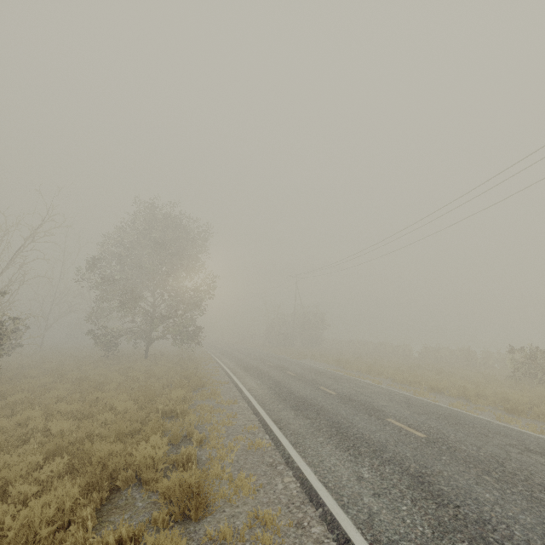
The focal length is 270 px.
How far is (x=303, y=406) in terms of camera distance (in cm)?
1012

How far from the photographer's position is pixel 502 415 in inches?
392

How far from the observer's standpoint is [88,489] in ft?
16.7

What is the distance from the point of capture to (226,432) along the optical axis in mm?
8203

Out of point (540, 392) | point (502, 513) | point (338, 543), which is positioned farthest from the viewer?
point (540, 392)

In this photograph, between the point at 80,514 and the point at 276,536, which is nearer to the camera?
the point at 276,536

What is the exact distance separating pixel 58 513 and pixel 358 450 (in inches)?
232

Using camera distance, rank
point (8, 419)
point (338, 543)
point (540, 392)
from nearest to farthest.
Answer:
point (338, 543) → point (8, 419) → point (540, 392)

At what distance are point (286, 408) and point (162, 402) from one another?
486cm

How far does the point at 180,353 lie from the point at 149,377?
12.6 m

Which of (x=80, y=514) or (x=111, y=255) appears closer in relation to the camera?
(x=80, y=514)

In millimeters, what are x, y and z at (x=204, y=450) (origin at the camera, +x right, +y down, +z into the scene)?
(-1735, 4551, 6984)

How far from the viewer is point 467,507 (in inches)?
173

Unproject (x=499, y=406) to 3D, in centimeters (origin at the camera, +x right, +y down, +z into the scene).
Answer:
(952, 563, 1143)

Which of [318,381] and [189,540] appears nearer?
[189,540]

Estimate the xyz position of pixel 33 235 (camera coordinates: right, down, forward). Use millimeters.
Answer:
(-14600, -2264, 16656)

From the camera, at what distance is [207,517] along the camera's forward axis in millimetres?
4500

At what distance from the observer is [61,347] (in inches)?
1321

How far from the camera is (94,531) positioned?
14.1 feet

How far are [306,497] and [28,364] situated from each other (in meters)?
23.2

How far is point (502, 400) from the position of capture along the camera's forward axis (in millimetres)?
11625
